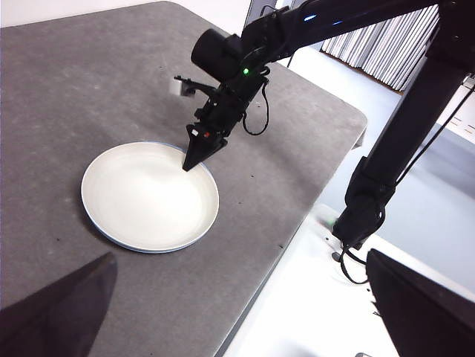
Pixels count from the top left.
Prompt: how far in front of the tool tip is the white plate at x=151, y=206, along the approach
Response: 37.7 cm

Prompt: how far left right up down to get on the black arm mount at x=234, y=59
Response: 1.4 cm to the left; 6.1 cm up

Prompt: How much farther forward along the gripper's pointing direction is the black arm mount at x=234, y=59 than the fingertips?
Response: 42.6 cm

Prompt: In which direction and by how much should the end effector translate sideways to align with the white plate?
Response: 14.6 cm to the left

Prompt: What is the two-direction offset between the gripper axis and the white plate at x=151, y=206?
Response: 14.6 cm to the left; 15.6 cm down

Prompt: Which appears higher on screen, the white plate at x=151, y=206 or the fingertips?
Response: the white plate at x=151, y=206

